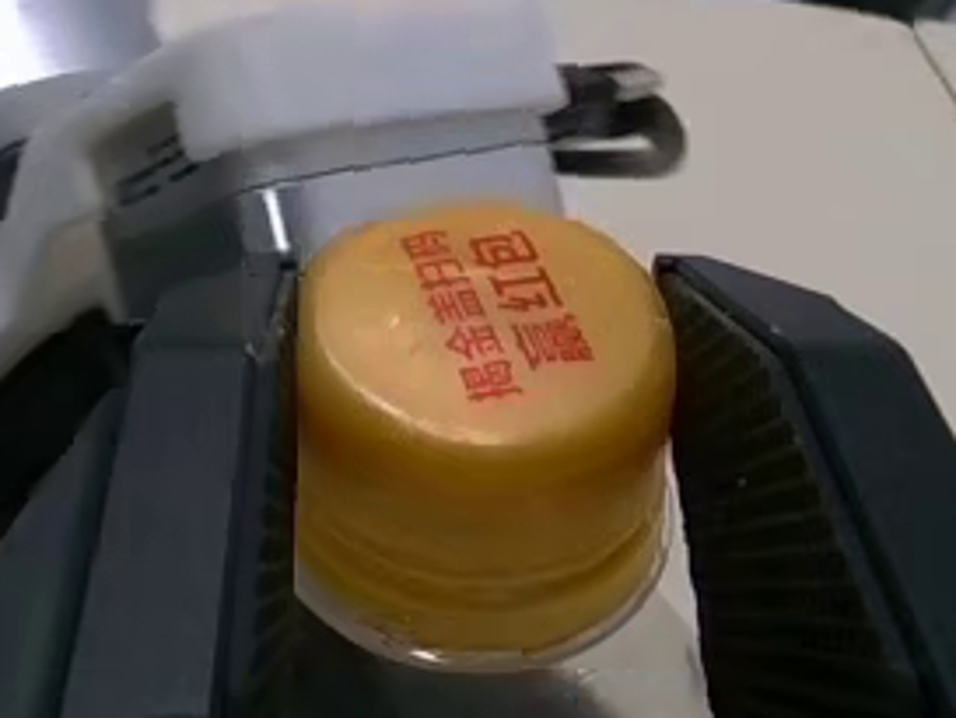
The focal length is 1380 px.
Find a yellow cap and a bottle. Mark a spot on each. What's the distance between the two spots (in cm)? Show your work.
Yellow cap: pixel (481, 341), depth ≈ 9.2 cm
Bottle: pixel (488, 639), depth ≈ 9.2 cm
Gap in the image plane ≈ 2.0 cm
Depth gap = 9.2 - 9.2 = 0.0 cm
Straight-line distance = √(gap in the image plane² + depth gap²) = √(2.0² + 0.0²) = 2.0 cm
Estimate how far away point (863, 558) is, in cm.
6.7
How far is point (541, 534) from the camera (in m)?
0.088
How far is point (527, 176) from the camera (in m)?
0.134
